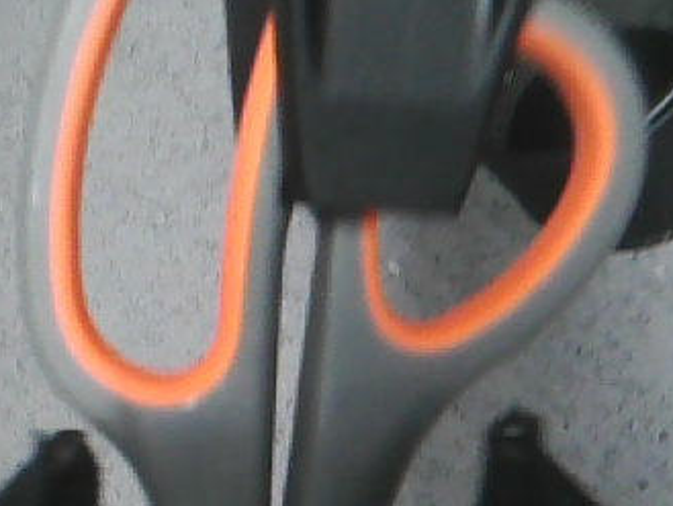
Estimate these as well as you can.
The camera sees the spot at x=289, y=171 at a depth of 121 millimetres.
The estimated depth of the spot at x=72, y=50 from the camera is 104 millimetres.
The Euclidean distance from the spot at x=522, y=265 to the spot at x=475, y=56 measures 25 millimetres.
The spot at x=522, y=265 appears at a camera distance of 119 millimetres.
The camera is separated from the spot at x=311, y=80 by 117 millimetres.
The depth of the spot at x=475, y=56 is 115 millimetres.
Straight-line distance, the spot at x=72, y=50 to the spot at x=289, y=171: 30 millimetres.
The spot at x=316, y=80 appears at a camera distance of 117 millimetres.
